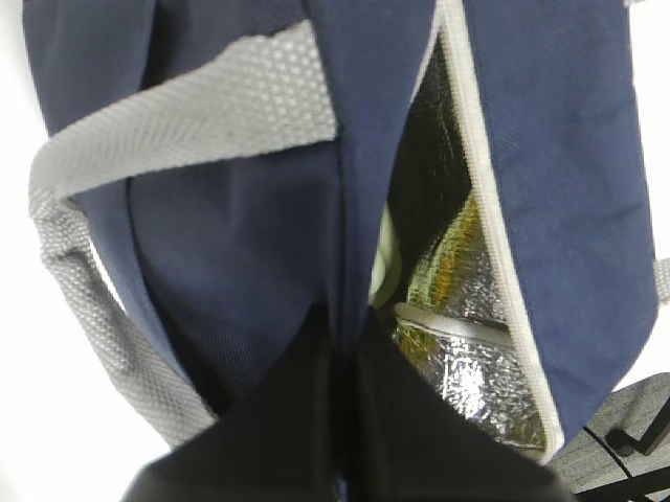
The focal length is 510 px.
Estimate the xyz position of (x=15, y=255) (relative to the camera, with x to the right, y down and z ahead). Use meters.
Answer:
(-0.199, 0.014, 0.324)

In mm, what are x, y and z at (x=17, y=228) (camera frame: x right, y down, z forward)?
(-197, -3, 322)

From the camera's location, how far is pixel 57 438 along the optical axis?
348mm

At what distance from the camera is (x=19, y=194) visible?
31.8 centimetres

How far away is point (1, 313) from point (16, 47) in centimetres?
16.3

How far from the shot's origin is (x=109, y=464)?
1.179 ft

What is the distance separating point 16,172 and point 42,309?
0.088 meters

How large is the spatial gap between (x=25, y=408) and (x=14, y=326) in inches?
2.21

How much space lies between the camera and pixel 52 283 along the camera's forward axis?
0.329 metres

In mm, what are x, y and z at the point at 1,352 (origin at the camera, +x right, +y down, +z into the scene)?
(-213, 76, 332)

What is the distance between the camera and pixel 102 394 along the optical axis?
1.147 ft

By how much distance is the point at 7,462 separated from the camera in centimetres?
34.4

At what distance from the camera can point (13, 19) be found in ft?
0.991

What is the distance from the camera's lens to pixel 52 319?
0.335m

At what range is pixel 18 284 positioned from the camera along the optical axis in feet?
1.073
